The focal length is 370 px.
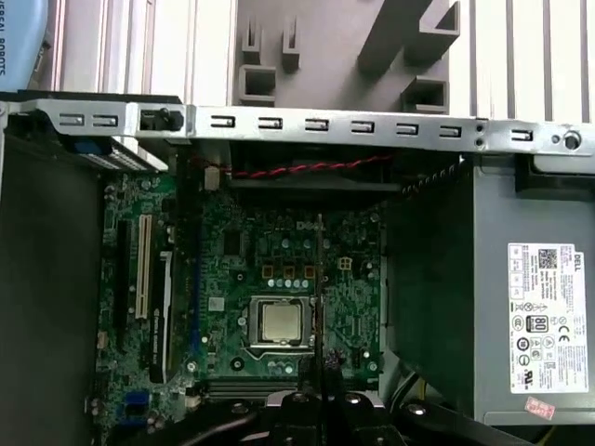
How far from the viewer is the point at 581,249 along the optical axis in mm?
195

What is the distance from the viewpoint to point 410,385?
31.6 cm

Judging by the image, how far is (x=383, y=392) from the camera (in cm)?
33.4

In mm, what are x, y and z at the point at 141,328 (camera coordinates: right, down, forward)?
(-133, 86, 314)

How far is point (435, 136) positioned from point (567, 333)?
0.412 ft

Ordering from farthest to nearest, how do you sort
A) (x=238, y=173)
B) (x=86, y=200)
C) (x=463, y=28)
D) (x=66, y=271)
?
(x=463, y=28) → (x=86, y=200) → (x=66, y=271) → (x=238, y=173)

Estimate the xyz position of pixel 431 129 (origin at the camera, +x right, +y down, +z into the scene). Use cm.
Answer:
(6.6, -4.8, 17.9)

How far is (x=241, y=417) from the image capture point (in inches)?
3.68

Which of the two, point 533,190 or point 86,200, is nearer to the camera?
point 533,190

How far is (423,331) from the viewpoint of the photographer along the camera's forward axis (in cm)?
25.4

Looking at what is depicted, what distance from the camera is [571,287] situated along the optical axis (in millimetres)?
193

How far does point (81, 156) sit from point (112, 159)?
21mm

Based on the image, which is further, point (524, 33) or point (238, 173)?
point (524, 33)

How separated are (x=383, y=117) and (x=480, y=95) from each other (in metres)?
0.247

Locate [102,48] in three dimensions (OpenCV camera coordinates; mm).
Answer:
(-182, -168, 342)

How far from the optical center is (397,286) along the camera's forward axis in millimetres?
313

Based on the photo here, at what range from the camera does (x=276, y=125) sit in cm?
17.3

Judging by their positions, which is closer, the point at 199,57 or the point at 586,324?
the point at 586,324

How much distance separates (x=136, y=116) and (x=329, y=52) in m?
0.238

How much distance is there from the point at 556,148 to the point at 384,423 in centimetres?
16.9

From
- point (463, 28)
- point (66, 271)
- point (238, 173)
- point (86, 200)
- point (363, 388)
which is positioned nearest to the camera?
point (238, 173)

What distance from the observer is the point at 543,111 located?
36.6 centimetres

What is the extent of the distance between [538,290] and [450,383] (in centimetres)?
7.2
